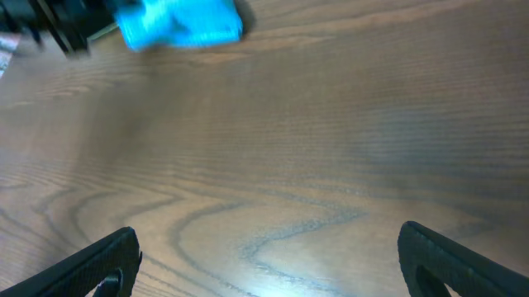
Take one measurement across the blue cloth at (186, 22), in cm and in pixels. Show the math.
Physical span ≈ 14.4 cm
Edges: (119, 26), (239, 19)
Span in pixels = √((239 - 119)² + (26 - 19)²) = 120 px
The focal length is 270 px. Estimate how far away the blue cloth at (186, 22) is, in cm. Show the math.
Distance = focal length × physical span / span in pixels = 270 × 14.4 / 120 = 32.4 cm
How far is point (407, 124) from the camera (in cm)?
21.9
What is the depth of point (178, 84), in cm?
37.4
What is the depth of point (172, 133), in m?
0.35
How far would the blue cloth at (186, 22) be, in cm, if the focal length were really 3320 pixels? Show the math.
Distance = focal length × physical span / span in pixels = 3320 × 14.4 / 120 = 398.4 cm
